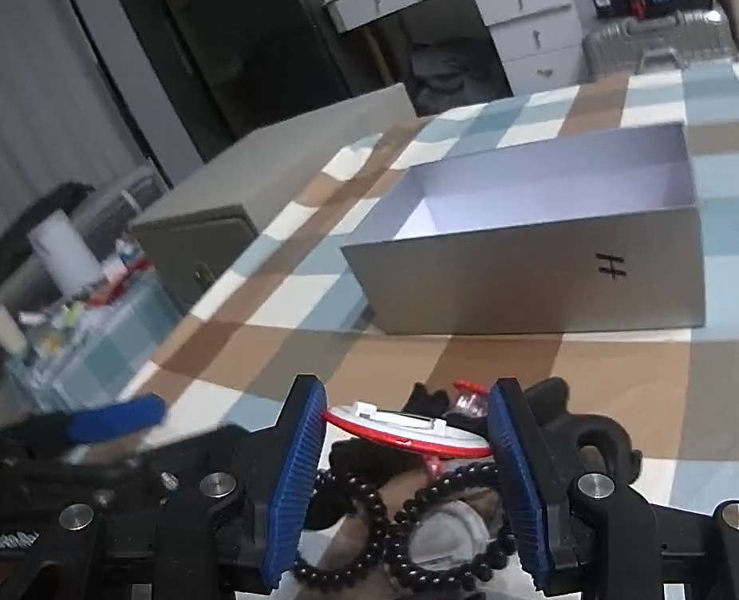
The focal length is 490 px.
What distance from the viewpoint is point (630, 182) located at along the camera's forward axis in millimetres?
251

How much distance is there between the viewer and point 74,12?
8.190 ft

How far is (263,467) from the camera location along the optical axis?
8.5 centimetres

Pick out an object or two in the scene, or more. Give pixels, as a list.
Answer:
- loose bead bracelets [448,538]

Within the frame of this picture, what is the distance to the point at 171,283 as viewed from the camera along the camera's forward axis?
84.2cm

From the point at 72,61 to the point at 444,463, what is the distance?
11.960 ft

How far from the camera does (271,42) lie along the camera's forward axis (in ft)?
6.551

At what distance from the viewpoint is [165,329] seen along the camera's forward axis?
3.073 ft

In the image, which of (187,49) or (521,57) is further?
(187,49)

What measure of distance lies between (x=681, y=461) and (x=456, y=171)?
0.222m

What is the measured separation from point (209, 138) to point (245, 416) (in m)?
2.815

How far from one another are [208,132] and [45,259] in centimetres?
185.1

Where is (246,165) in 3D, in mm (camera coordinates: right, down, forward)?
(-183, -196, 694)

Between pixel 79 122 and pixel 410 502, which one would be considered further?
pixel 79 122

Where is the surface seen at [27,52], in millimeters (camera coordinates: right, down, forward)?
(-2379, -1598, 2428)

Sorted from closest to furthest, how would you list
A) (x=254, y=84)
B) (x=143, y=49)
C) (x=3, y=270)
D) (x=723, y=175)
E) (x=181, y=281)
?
(x=723, y=175) < (x=181, y=281) < (x=3, y=270) < (x=254, y=84) < (x=143, y=49)

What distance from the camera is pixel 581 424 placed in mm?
154

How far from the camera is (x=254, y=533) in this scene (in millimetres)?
71
